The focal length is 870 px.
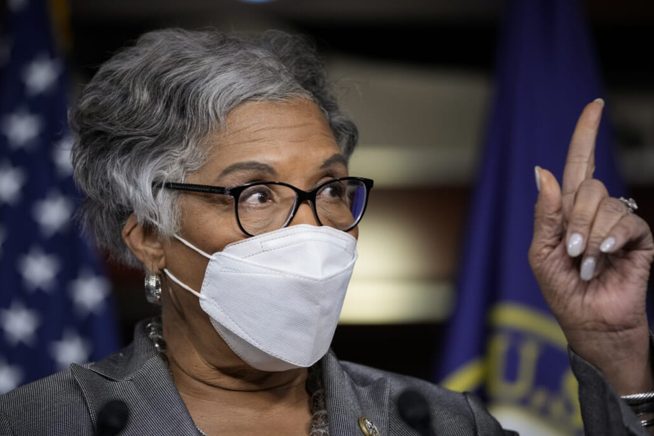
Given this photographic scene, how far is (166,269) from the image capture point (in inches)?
71.7

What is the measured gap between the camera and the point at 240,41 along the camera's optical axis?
1925 millimetres

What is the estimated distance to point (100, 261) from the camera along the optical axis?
11.4 ft

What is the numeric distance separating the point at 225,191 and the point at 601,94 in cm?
224

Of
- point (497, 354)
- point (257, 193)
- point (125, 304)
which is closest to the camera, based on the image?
point (257, 193)

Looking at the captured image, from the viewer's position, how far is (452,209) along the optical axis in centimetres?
522

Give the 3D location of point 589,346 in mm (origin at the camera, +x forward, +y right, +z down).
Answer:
(1513, 461, 225)

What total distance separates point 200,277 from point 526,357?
1689mm

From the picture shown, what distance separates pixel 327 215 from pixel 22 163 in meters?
2.13

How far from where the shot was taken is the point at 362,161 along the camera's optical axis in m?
5.34

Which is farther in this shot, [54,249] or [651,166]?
[651,166]

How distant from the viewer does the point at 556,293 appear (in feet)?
5.10

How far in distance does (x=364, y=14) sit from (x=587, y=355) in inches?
154

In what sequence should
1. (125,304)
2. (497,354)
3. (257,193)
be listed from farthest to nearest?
(125,304)
(497,354)
(257,193)

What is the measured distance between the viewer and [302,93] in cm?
187

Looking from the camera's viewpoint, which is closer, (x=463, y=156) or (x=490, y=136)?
(x=490, y=136)

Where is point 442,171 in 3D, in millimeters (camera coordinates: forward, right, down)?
(5346, 713, -288)

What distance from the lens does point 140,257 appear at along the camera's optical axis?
1.87 meters

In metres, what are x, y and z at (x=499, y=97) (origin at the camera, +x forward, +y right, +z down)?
(3.50, 0.70, -0.48)

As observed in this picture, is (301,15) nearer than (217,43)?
No

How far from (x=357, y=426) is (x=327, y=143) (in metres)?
0.58

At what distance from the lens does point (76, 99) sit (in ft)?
6.48

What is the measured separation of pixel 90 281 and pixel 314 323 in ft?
6.46
